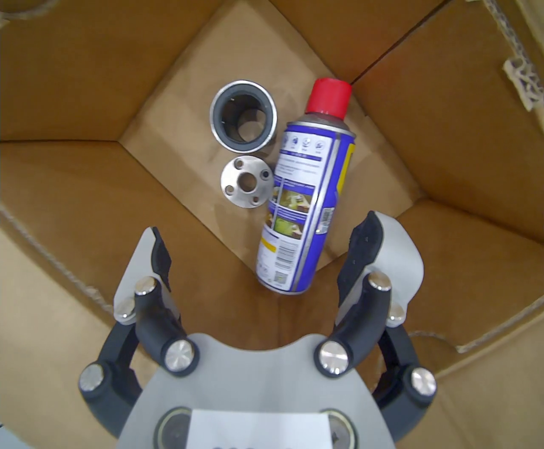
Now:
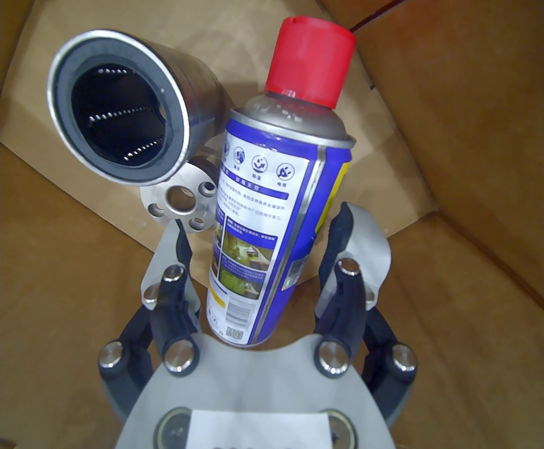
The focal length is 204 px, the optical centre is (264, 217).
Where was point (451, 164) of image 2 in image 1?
[417, 149]
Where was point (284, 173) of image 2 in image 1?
[319, 146]
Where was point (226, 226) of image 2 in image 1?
[283, 185]
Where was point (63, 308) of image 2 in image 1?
[164, 246]
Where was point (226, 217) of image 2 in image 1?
[283, 179]
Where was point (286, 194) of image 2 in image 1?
[320, 158]
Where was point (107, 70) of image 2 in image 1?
[236, 99]
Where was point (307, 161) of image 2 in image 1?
[331, 139]
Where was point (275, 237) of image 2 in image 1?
[314, 186]
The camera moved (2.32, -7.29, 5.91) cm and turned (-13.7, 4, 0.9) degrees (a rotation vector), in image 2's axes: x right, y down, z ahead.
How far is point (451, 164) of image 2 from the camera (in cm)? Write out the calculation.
Match in image 1: (417, 149)
Lens distortion: too large to triangulate
Depth ≈ 9.8 cm
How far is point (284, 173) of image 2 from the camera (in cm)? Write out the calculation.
Match in image 1: (319, 146)
Lens distortion: small
Corrected for the turn = (319, 146) rotated by (13.7, -4, -0.9) degrees = (308, 86)
Parallax in y = 86 - 173 = -87 px
Pixels from centre = 86 - 217 = -131 px
Depth = (focal length · move down - pixels from centre · move ahead) / parallax = (204 · (-7.29) - (-131) · 5.91) / (-87) = (-1487.16 - (-774.21)) / (-87) = -712.95 / (-87) = 8.2 cm
